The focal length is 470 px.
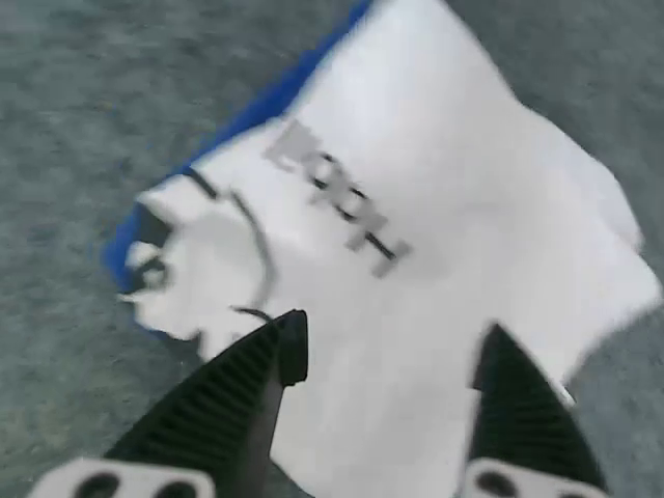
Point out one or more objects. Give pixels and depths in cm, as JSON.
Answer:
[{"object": "white shirt", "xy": [415, 208], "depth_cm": 18.4}, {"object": "blue shirt", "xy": [121, 251], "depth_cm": 18.3}]

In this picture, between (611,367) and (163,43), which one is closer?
(163,43)

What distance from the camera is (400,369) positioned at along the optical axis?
18.1 centimetres

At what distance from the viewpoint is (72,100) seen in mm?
213

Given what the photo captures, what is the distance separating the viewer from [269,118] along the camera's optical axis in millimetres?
189

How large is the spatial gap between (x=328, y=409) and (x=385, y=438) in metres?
0.024

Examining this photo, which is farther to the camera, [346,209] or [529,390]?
[346,209]

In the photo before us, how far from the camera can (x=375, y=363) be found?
18.3 cm

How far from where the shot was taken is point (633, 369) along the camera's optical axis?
0.290 m

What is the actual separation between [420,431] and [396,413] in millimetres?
11

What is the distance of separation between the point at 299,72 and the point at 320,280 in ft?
0.288

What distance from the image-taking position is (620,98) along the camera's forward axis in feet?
0.894

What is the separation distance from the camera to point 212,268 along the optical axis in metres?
0.174

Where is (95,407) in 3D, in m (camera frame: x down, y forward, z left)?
(0.075, 0.224, 0.118)

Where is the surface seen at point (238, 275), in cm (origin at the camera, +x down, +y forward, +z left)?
(1.0, 17.6, 3.9)

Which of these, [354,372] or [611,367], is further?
[611,367]

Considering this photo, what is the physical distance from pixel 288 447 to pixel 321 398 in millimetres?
22

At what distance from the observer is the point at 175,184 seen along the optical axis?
172 millimetres
